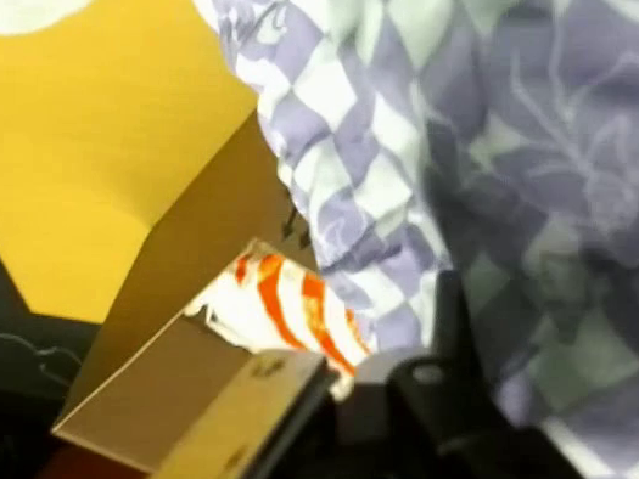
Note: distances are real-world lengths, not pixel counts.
Now find how far pixel (x=177, y=86) is from pixel (x=45, y=266).
Looks like 45.1 cm.
How far would I have to move to get from pixel (x=102, y=89) to pixel (x=49, y=261) in a straight line?
Somewhere around 37.5 cm.
Could you check which is nearer to the camera, pixel (x=174, y=341) or pixel (x=45, y=254)?
The nearer one is pixel (x=174, y=341).
